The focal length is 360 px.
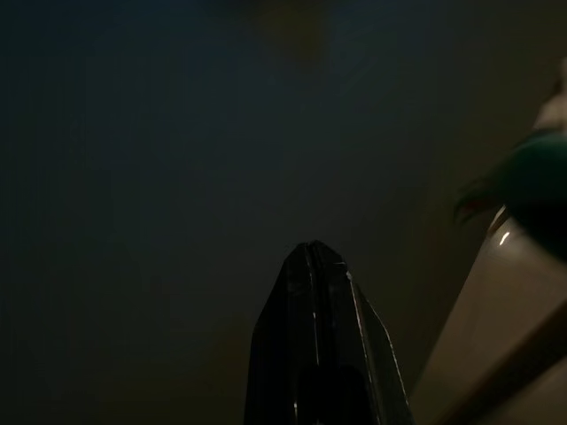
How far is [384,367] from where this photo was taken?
6.9cm

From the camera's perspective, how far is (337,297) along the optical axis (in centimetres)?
8.0

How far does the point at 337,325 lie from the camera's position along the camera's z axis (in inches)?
2.87

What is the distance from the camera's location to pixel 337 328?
0.072 metres

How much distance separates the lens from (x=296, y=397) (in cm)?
6.7

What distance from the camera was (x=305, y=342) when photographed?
7.1 centimetres

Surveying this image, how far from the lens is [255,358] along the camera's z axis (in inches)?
3.14

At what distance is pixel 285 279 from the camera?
0.293ft
